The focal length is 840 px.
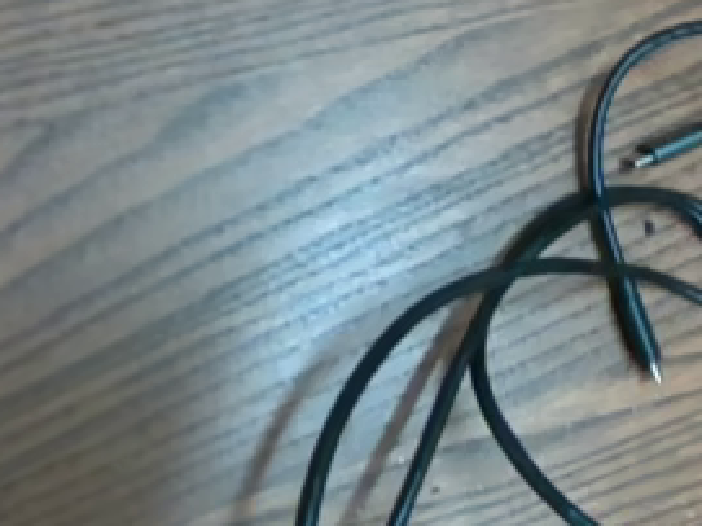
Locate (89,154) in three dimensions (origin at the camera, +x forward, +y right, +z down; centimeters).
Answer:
(25.2, -7.3, -3.0)

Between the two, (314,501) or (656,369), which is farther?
(656,369)

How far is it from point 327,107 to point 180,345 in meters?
0.084

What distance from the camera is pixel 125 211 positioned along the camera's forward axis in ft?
0.825

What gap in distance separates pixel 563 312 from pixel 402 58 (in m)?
0.095

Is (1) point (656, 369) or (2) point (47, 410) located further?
(1) point (656, 369)

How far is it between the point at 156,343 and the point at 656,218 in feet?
0.538

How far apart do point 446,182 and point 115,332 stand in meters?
0.108

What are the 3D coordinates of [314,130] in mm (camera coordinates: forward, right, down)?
(262, -10, -40)

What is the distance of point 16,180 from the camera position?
24.9cm

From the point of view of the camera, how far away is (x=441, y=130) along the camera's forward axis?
0.877ft

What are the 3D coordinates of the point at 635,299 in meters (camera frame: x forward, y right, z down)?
(0.266, 0.093, 0.012)

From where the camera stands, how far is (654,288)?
271mm

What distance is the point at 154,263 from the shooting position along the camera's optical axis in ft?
0.822

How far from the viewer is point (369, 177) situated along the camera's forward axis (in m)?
0.262

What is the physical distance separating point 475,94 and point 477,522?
135 mm

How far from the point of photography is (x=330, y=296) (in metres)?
0.256

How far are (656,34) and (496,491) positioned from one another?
6.40 inches

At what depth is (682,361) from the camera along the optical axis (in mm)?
269

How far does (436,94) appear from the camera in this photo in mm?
269
